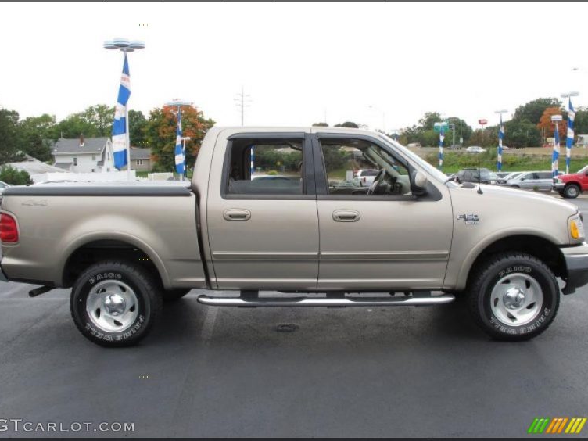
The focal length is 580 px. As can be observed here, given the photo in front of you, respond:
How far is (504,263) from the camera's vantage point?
5.29 meters

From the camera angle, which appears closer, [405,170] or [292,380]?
[292,380]

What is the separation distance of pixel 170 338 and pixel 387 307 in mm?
2697

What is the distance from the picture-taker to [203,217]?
5.19 meters

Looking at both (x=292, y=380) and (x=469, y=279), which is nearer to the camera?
(x=292, y=380)

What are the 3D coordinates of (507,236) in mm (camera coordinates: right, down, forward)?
(1928, 145, 5206)

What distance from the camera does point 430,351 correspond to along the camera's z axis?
5.24 metres

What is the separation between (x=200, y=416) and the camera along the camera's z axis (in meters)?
3.92

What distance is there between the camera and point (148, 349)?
540 centimetres

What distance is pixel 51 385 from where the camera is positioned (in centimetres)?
451

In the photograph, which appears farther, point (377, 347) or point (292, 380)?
point (377, 347)

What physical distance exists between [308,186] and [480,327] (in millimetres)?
2097

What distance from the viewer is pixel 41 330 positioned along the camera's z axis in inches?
239

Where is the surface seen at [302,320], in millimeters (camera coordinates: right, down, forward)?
(99, 1109, 6357)

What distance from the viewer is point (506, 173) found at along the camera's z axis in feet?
141

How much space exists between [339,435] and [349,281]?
185 centimetres

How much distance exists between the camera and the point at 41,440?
3.64m

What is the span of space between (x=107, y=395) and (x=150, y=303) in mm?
1144

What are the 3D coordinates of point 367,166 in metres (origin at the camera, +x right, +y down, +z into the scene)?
(0.74, -0.54, 5.75)

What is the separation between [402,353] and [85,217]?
10.3ft

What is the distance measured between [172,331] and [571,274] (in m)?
3.94
